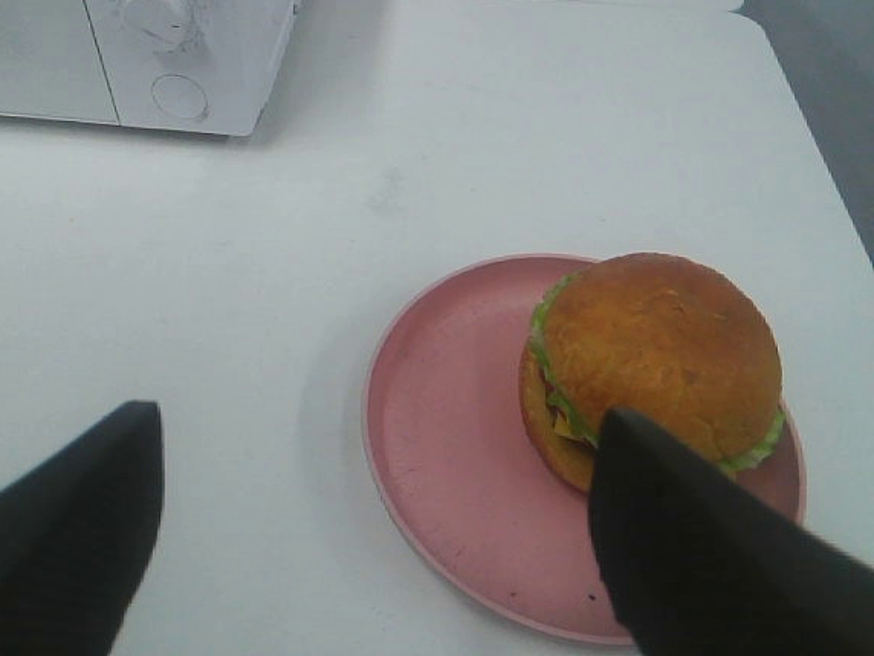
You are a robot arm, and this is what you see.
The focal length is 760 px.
**Question:** Is the gripper going to be short of the burger even after moving 10 inches in the direction it points?
**Answer:** Nope

**Question:** How far are the pincers' tips from the timer knob near (x=156, y=9)?
**Answer:** Approximately 15.0 inches

**Question:** To point my fingers straight at the pink plate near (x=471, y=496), up or down in my image?
**Answer:** Down

**Question:** Determine whether the round button near (x=179, y=97) is within 30 inches of the end-effector fingertips.
**Answer:** Yep

